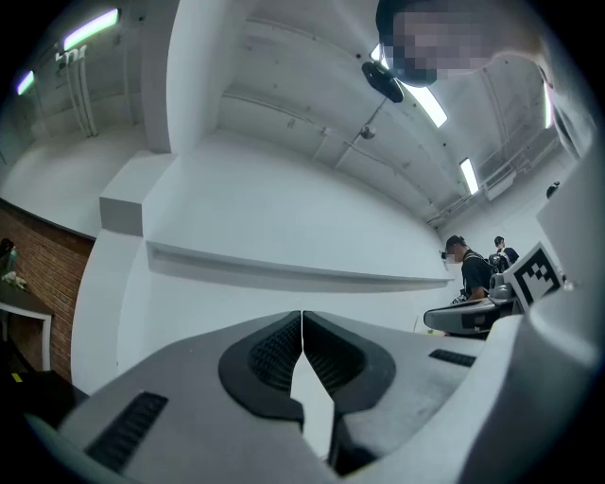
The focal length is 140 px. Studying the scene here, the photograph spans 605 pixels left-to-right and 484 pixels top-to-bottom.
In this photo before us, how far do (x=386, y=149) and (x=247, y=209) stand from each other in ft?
7.90

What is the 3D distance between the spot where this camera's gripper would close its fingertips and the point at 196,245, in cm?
92.9

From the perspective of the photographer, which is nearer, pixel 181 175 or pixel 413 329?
pixel 181 175

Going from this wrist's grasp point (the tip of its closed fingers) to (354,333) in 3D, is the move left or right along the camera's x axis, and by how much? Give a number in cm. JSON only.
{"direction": "right", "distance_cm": 2.2}

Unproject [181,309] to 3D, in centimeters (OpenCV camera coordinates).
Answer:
(-74.7, 42.0, 68.8)

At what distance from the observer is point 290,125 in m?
1.50

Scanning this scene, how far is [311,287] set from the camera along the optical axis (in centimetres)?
114.6

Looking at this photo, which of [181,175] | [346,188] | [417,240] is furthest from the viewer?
[417,240]

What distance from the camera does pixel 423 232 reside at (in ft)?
9.03

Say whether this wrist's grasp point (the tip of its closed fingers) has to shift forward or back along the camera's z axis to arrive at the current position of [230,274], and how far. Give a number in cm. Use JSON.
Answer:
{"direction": "forward", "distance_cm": 81.5}

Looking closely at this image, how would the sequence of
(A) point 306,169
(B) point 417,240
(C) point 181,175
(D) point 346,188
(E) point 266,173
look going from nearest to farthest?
(C) point 181,175 < (E) point 266,173 < (A) point 306,169 < (D) point 346,188 < (B) point 417,240

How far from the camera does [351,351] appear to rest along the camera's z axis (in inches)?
2.44

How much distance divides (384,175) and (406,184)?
0.59 meters

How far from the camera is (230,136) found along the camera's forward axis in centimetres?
141.0

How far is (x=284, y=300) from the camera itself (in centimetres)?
100.6

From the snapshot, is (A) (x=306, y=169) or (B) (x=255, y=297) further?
(A) (x=306, y=169)

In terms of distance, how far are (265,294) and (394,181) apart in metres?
2.77

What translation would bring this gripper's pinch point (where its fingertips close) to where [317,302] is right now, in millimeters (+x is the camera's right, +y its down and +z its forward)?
(118, 432, 997)

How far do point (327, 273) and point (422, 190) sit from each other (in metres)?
3.17

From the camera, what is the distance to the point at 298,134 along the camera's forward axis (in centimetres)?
161.4

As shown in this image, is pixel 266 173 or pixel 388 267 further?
pixel 388 267

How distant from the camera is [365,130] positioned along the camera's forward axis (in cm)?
138.9

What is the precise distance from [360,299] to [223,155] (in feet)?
6.56

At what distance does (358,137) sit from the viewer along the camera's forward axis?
63.43 inches

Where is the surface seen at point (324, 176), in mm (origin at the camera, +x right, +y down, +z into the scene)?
(307, -886, 1794)

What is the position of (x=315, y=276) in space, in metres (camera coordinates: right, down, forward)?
(0.117, 0.294, 1.207)

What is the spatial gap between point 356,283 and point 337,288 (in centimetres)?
26.2
